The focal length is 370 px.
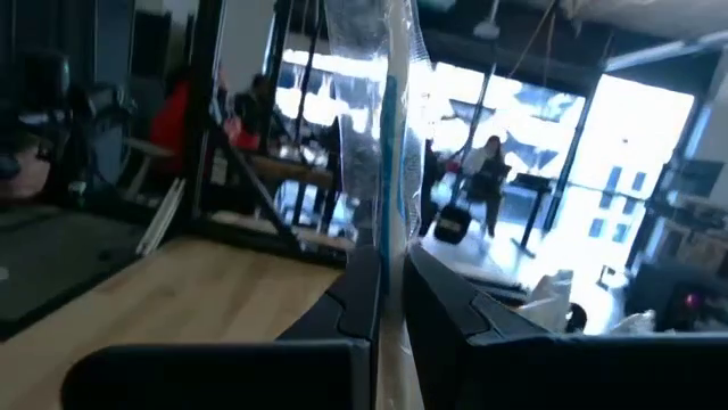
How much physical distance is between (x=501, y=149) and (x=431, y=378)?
14.772 ft

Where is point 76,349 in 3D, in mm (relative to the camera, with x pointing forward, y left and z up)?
(370, 288, -150)

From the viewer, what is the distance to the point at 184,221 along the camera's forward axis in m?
0.688

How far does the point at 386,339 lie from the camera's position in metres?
0.098

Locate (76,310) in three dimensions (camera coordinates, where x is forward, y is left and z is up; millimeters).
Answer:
(425, 331, -127)

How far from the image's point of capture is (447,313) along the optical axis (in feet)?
0.221

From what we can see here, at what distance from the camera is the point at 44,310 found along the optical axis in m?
0.414

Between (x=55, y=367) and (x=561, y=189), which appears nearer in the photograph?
(x=55, y=367)

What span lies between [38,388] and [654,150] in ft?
17.443

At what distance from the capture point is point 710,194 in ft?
10.606

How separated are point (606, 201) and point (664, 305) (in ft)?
5.493

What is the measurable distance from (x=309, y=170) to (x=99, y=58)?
221.3 cm

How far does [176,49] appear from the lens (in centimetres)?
346.0

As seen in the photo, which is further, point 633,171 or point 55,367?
point 633,171

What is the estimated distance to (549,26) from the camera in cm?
406.8

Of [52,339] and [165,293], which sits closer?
[52,339]

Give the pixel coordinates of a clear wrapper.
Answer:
(387,125)

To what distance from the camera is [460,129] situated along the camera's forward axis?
4.230 m
